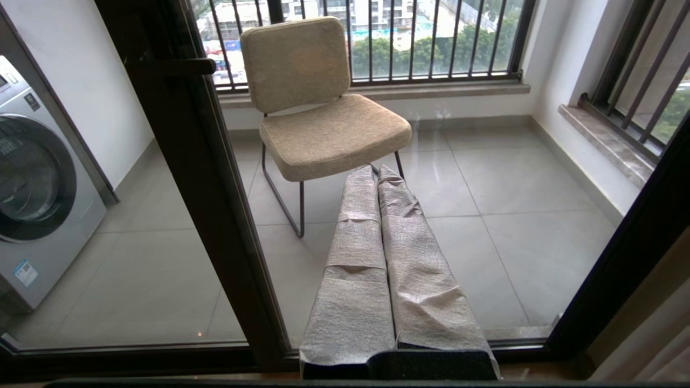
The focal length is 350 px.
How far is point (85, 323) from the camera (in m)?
1.375
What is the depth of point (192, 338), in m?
1.307
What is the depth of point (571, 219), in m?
1.645
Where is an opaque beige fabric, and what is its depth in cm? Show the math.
Pixel: (324, 140)
Opposite edges: (270, 153), (402, 118)
Span in pixels = √((402 - 270)² + (153 - 118)²) = 137 px
True span ≈ 62.2 cm
Depth = focal length · true span / span in pixels = 350 · 62.2 / 137 = 158.9 cm
